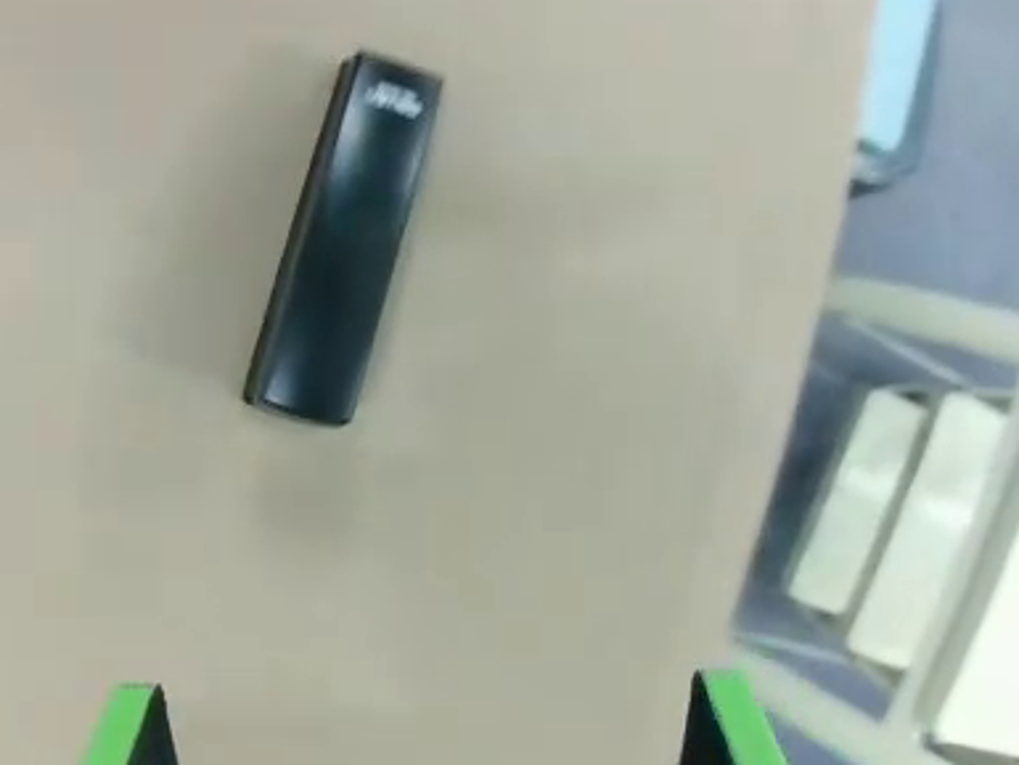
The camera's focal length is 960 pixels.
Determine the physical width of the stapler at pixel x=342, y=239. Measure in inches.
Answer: About 1.2 inches.
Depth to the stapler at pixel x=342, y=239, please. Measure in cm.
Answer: About 26.8 centimeters.
